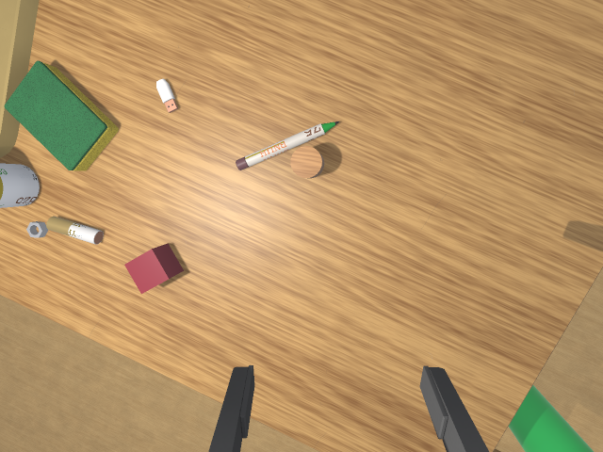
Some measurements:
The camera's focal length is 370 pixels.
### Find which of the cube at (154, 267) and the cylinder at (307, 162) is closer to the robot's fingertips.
The cylinder

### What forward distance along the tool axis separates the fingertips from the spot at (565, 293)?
Approx. 25.4 cm

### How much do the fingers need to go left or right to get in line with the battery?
29.3 cm left

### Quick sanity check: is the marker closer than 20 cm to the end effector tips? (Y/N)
N

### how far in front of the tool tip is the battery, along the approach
Approx. 32.0 cm

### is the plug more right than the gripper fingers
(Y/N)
N

